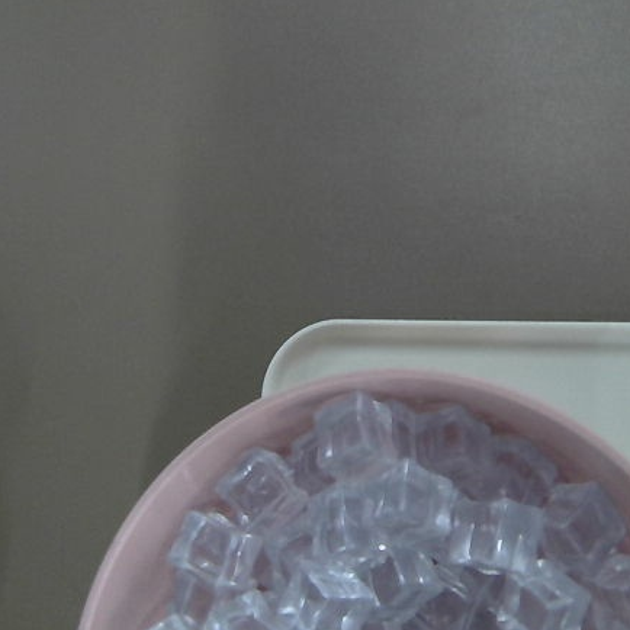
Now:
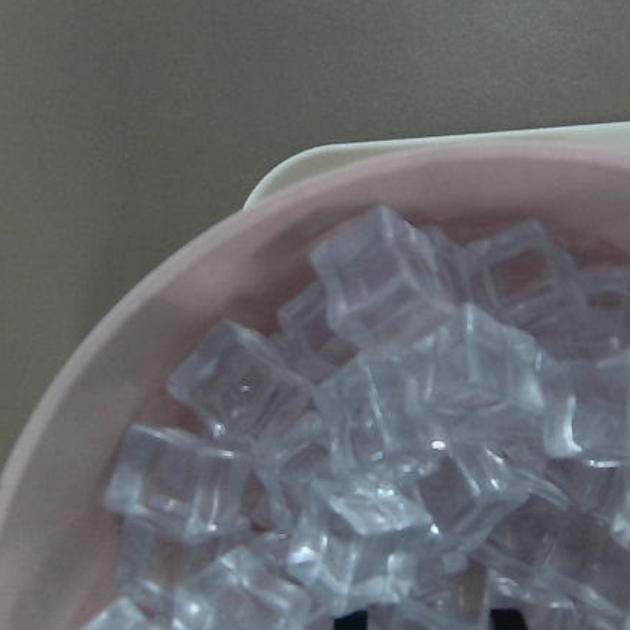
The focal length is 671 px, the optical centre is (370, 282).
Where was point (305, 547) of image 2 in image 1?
[289, 606]
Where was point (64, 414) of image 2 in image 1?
[156, 504]
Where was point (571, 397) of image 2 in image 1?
[472, 524]
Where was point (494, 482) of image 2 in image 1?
[420, 576]
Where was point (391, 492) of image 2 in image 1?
[351, 575]
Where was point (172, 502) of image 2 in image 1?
[207, 564]
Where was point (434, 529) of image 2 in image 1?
[377, 602]
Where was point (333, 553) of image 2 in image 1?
[306, 611]
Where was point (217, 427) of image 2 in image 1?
[243, 517]
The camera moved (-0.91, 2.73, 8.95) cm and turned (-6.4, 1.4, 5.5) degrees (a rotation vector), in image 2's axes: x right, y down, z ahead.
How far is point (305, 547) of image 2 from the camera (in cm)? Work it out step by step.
Same point in image 1: (289, 606)
Lens distortion: small
Corrected for the turn = (289, 606) rotated by (6.4, -1.4, -5.5) degrees = (303, 525)
Disparity in y = 525 - 547 = -22 px
Pixels from centre = 525 - 282 = 243 px
Depth = (focal length * move down - pixels from centre * move ahead) / disparity = (671 * 2.73 - 243 * 8.95) / (-22) = (1831.83 - 2174.85) / (-22) = -343.02 / (-22) = 15.6 cm
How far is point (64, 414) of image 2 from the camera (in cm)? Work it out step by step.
Same point in image 1: (156, 504)
Lens distortion: small
Corrected for the turn = (156, 504) rotated by (6.4, -1.4, -5.5) degrees = (163, 444)
Disparity in x = 163 - 64 = 99 px
Pixels from centre = 163 - 370 = -207 px
Depth = (focal length * move right - pixels from centre * move ahead) / disparity = (671 * (-0.91) - (-207) * 8.95) / 99 = (-610.61 - (-1852.65)) / 99 = 1242.04 / 99 = 12.5 cm
